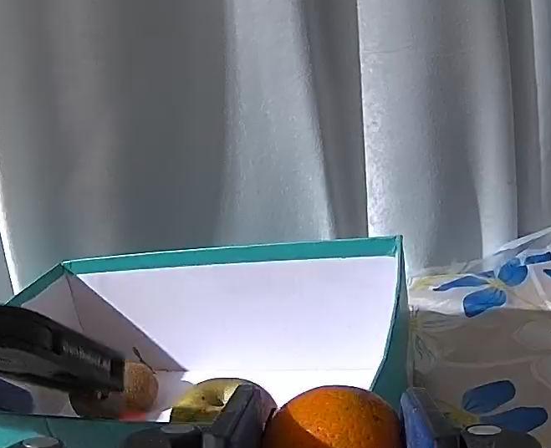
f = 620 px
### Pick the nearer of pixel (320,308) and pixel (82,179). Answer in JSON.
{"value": "pixel (320,308)"}

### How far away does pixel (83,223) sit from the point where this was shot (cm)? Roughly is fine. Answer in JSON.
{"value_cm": 55}

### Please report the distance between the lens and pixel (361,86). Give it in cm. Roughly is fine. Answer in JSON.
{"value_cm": 55}

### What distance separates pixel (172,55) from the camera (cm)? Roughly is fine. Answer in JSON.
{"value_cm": 52}

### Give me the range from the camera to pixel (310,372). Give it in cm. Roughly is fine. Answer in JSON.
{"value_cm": 48}

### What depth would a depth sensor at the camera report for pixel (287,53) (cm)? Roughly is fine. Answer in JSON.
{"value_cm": 53}

